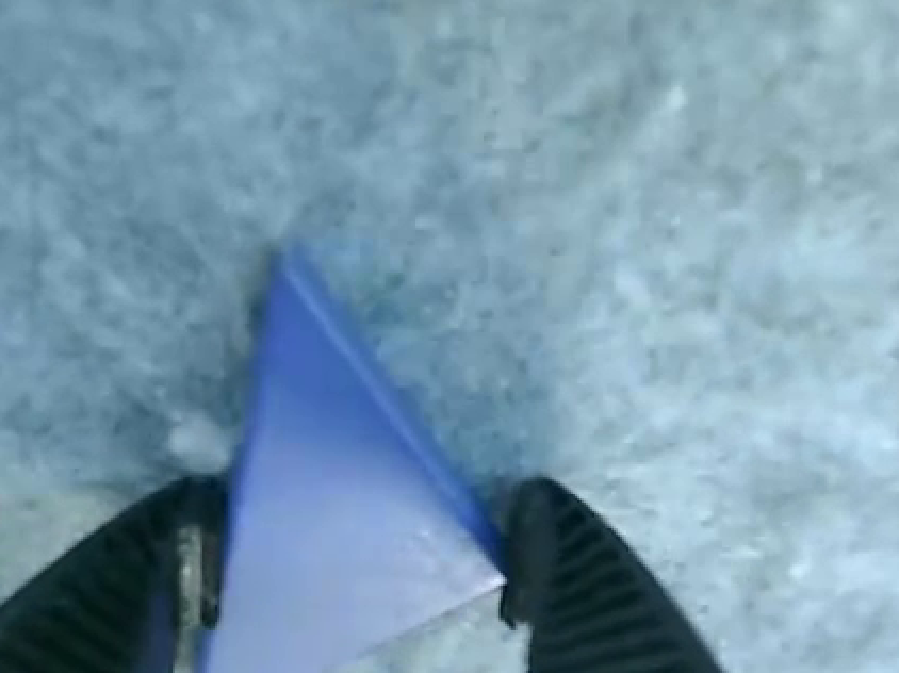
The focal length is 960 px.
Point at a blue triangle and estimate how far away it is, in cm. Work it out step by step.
Pixel: (333, 493)
Edge pixels: (230, 488), (496, 538)
Span in pixels = sqrt((496 - 230)^2 + (538 - 488)^2) = 271 px
True span ≈ 3.1 cm
Distance from the camera = focal length * true span / span in pixels = 960 * 3.1 / 271 = 11.0 cm
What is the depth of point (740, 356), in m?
0.107
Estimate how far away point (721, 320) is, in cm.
10.5
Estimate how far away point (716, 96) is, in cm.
9.5
